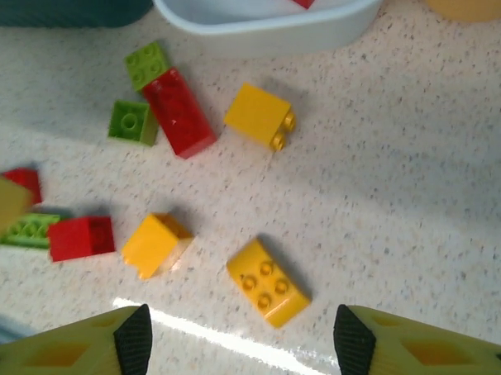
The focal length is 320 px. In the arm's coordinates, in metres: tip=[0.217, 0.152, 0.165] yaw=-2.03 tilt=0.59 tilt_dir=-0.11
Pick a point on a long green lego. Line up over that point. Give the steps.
Long green lego: at (27, 233)
Going straight down, the gripper lands at: (288, 265)
Error right in the image ≈ -0.229 m
Error up in the image ≈ 0.027 m
Image right, in the arm's axes = (cos(yaw), sin(yaw)) = (cos(-2.03), sin(-2.03)) = (-0.443, -0.896)
Image up, in the arm's axes = (-sin(yaw), cos(yaw)) = (0.896, -0.443)
Move = error right * image right + error up * image up = -0.229 * (-0.443, -0.896) + 0.027 * (0.896, -0.443) = (0.126, 0.193) m
Goal = tip + move = (0.217, 0.152) + (0.126, 0.193) = (0.343, 0.345) m
Distance to move = sqrt(0.126^2 + 0.193^2) = 0.230 m
Lined up already (within 0.02 m)? 0.230 >= 0.02, so no
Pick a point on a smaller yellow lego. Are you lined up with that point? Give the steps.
Smaller yellow lego: at (156, 245)
Going straight down, the gripper lands at: (288, 265)
Error right in the image ≈ -0.092 m
Error up in the image ≈ 0.017 m
Image right, in the arm's axes = (cos(yaw), sin(yaw)) = (cos(-2.03), sin(-2.03)) = (-0.443, -0.896)
Image up, in the arm's axes = (-sin(yaw), cos(yaw)) = (0.896, -0.443)
Move = error right * image right + error up * image up = -0.092 * (-0.443, -0.896) + 0.017 * (0.896, -0.443) = (0.056, 0.075) m
Goal = tip + move = (0.217, 0.152) + (0.056, 0.075) = (0.273, 0.227) m
Distance to move = sqrt(0.056^2 + 0.075^2) = 0.094 m
Lined up (within 0.02 m)? 0.094 >= 0.02, so no
